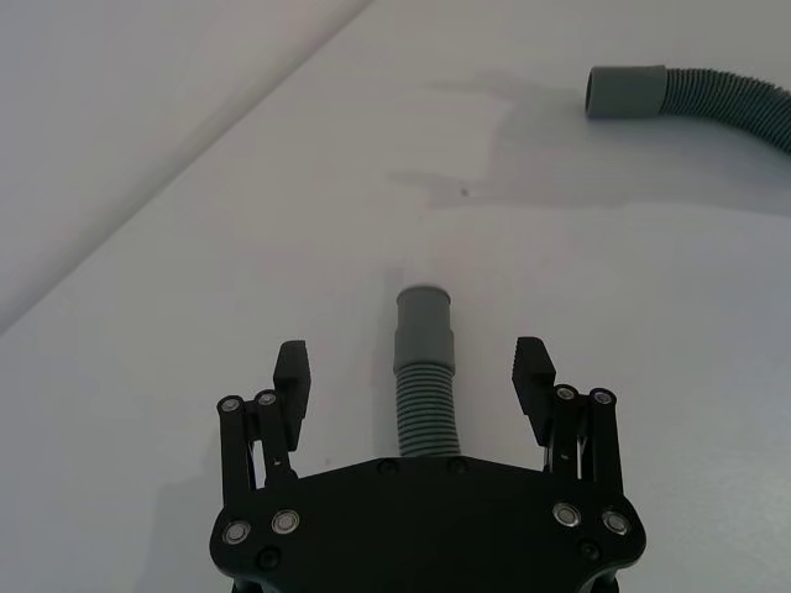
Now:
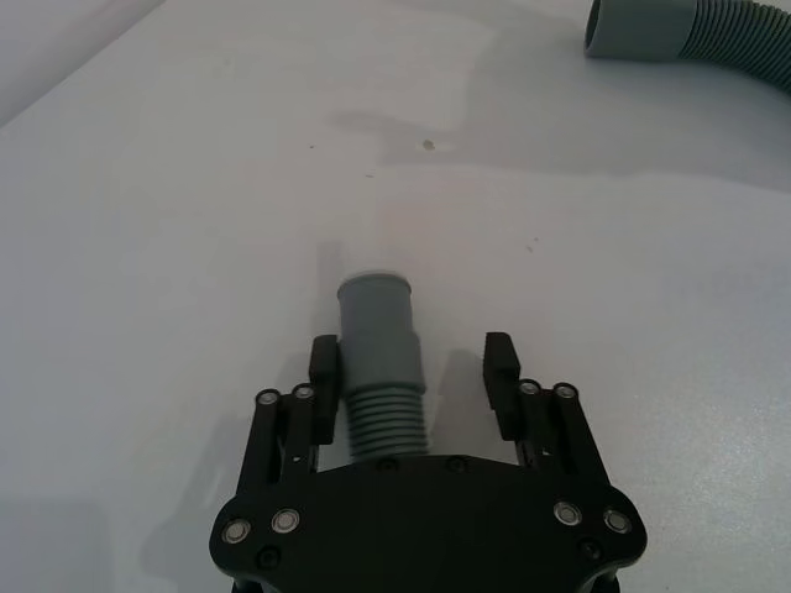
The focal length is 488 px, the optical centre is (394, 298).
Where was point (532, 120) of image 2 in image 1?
[543, 168]
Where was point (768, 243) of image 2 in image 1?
[735, 252]
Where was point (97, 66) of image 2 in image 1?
[213, 147]
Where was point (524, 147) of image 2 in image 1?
[537, 189]
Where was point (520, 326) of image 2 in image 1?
[537, 320]
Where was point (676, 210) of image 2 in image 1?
[660, 230]
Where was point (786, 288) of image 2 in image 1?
[750, 285]
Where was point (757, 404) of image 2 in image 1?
[724, 372]
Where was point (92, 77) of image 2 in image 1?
[210, 155]
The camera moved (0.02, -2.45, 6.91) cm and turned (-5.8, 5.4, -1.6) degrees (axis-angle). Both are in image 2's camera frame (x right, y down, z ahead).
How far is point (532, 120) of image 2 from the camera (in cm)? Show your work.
Same point in image 1: (543, 168)
Lens distortion: small
Corrected for the turn = (543, 168) rotated by (5.8, -5.4, 1.6) degrees = (502, 121)
Disparity in x = 502 - 532 = -30 px
Pixels from centre = 502 - 394 = 108 px
Depth = (focal length · move right - pixels from centre · move ahead) / disparity = (488 · 0.02 - 108 · 6.91) / (-30) = (9.76 - 746.28) / (-30) = -736.52 / (-30) = 24.6 cm
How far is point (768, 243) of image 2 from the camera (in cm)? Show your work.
Same point in image 1: (735, 252)
Lens distortion: small
Corrected for the turn = (735, 252) rotated by (5.8, -5.4, 1.6) degrees = (676, 214)
Disparity in x = 676 - 768 = -92 px
Pixels from centre = 676 - 394 = 282 px
Depth = (focal length · move right - pixels from centre · move ahead) / disparity = (488 · 0.02 - 282 · 6.91) / (-92) = (9.76 - 1948.62) / (-92) = -1938.86 / (-92) = 21.1 cm
